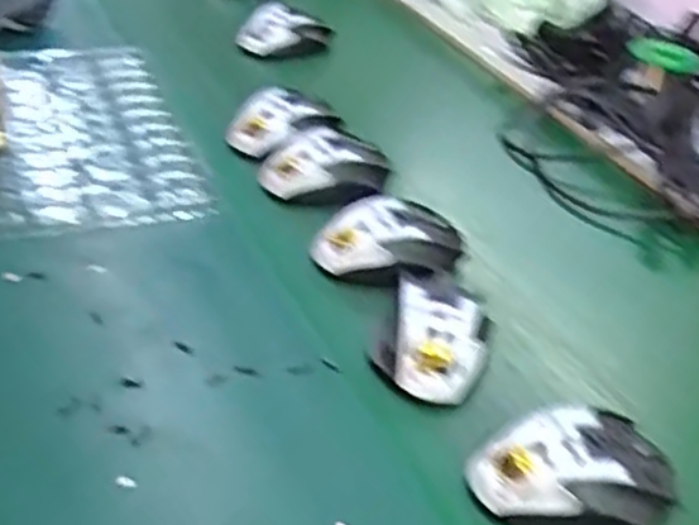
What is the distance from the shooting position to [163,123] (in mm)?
788

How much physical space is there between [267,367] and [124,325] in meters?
0.102

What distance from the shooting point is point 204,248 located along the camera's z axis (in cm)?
64.8

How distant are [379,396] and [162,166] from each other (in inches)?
11.68

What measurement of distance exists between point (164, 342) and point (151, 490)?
0.396 feet

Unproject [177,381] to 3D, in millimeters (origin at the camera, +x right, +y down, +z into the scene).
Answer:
(-106, 73, 527)

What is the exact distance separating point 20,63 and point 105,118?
13.2 centimetres

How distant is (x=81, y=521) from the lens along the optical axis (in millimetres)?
439

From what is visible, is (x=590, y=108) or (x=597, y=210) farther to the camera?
(x=590, y=108)

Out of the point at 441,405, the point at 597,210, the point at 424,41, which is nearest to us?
the point at 441,405

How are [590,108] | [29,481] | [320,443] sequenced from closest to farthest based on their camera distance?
[29,481], [320,443], [590,108]

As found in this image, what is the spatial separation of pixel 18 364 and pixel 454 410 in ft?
0.889

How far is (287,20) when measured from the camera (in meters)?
0.968

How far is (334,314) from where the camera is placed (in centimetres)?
60.5

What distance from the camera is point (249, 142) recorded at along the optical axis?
0.766 m

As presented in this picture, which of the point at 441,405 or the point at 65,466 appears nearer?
the point at 65,466

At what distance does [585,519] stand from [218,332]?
25.0cm

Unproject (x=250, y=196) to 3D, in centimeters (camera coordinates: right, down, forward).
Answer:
(-8.3, -5.6, 72.5)

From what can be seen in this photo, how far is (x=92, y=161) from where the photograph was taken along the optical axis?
72.3 cm

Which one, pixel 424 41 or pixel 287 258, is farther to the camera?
pixel 424 41

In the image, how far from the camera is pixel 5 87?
2.640 ft

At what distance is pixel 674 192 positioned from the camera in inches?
30.72

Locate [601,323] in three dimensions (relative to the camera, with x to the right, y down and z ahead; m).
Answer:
(0.258, 0.062, 0.906)
